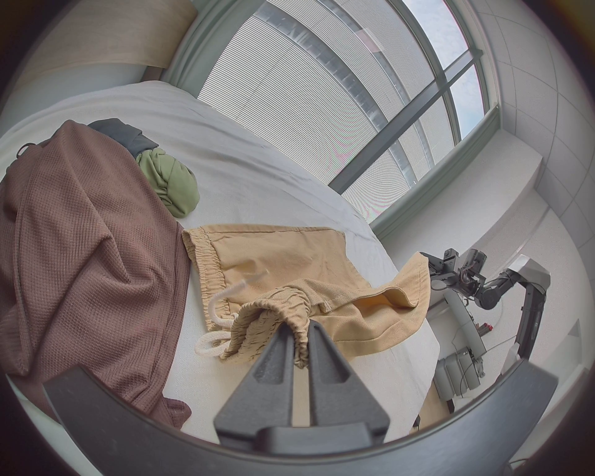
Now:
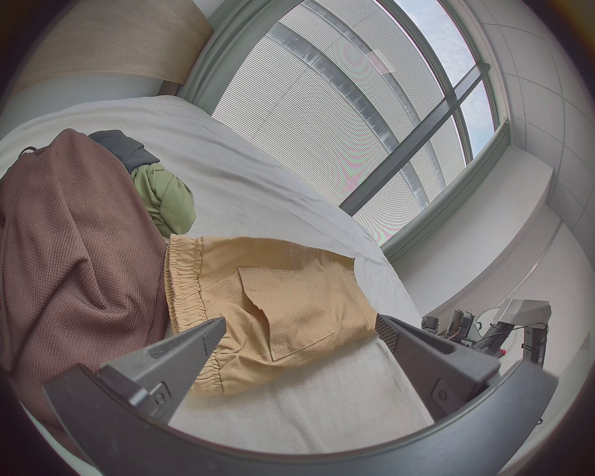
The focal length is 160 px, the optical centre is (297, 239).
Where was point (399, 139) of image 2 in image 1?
[388, 118]
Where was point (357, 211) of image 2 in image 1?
[346, 189]
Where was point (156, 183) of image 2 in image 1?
[162, 166]
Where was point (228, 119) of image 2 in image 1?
[214, 100]
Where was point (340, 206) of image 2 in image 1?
[329, 185]
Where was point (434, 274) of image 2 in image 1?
[422, 250]
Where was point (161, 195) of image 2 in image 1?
[168, 177]
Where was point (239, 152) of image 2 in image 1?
[229, 134]
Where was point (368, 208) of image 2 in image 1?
[357, 186]
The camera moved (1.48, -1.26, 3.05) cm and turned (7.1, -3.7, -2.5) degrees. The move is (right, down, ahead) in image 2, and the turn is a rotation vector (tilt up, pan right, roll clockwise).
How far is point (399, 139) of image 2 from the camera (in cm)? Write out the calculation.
Same point in image 1: (388, 118)
Lens distortion: too large to triangulate
Estimated depth ~ 112.9 cm
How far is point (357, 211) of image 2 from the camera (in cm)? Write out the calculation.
Same point in image 1: (346, 189)
Lens distortion: small
With the camera's turn undone = (346, 189) rotated by (-7.1, 3.7, 2.5) degrees = (358, 212)
Parallax in x = 358 - 357 = 1 px, too small to triangulate
Estimated depth ~ 147.0 cm
